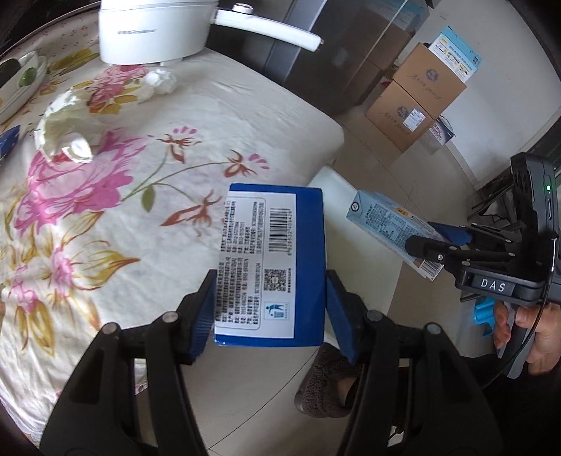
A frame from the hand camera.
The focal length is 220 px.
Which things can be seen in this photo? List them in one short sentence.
There are a flower-patterned tablecloth, a white pot, crumpled white wads, brown boxes, two black grippers each holding a box, and a person's hand.
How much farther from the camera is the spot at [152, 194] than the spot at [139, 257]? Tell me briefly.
1in farther.
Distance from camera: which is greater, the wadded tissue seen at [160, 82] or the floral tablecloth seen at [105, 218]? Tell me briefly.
The wadded tissue.
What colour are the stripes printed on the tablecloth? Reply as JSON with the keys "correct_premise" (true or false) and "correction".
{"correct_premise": false, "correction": "The tablecloth is not striped; it has a print of flowers and leaves on a white background."}
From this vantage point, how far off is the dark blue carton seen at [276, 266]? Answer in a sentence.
I'd estimate 4in.
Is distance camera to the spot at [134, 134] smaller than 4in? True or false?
false
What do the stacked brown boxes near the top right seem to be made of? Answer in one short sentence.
They seem to be made of cardboard.
